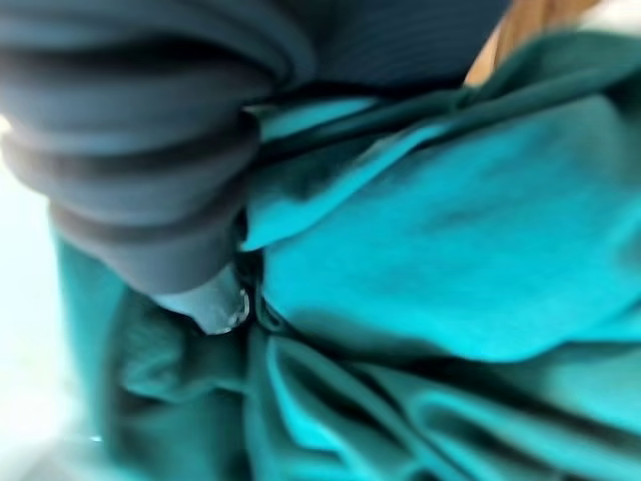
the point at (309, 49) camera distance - 6.5 cm
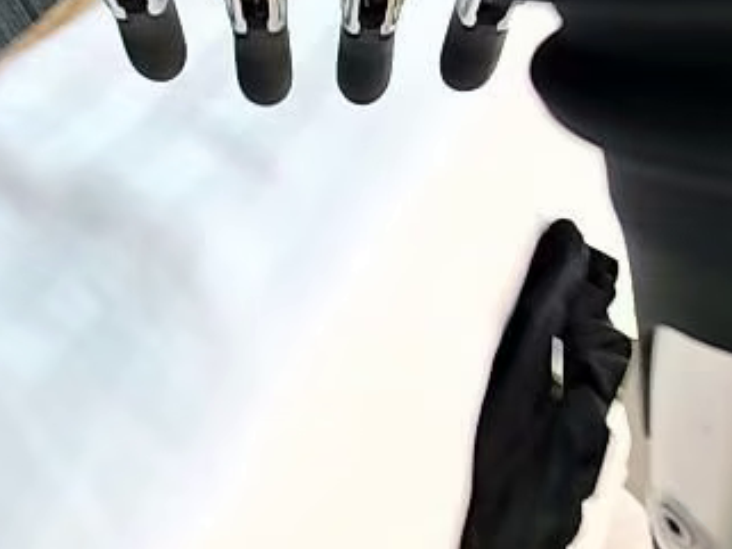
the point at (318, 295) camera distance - 34.7 cm
